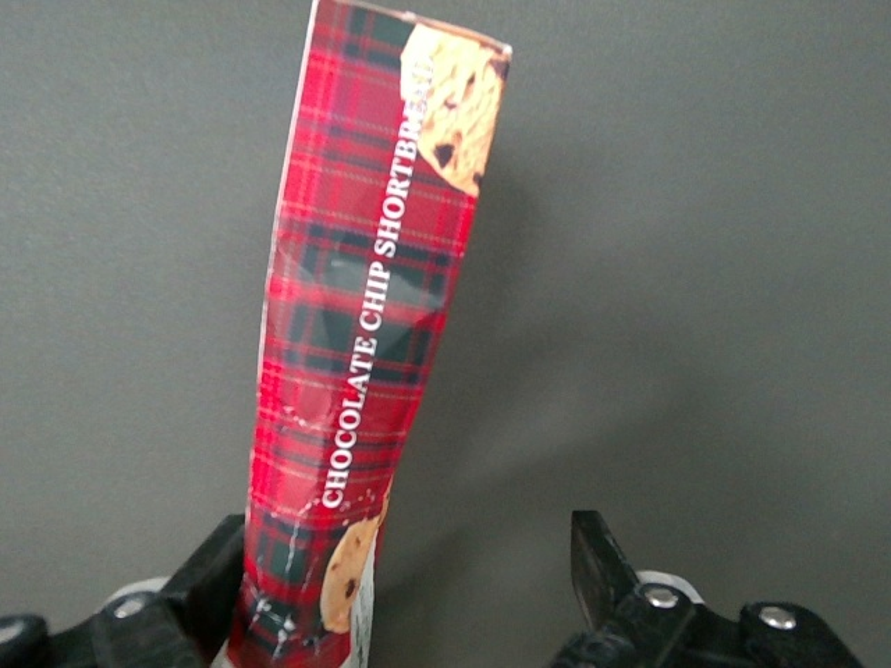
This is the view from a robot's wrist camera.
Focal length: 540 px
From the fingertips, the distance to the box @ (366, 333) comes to 7.3 centimetres.
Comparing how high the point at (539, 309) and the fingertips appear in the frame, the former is higher.
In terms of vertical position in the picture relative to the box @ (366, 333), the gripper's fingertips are further down.
